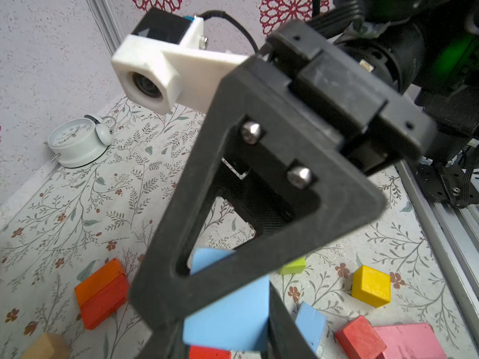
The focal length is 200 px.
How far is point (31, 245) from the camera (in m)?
0.340
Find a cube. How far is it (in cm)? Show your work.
Location: (372, 282)
Endpoints: (365, 302), (378, 271)
Size in the image = sqrt((378 - 365)**2 + (302 - 271)**2) = 34 px
Real size ~ 3.9 cm
Distance = focal length * real size / size in the image = 200 * 3.9 / 34 = 22.9 cm
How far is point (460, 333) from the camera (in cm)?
22.3
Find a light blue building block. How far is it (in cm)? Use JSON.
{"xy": [310, 319], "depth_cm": 23.2}
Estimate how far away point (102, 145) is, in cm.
45.8
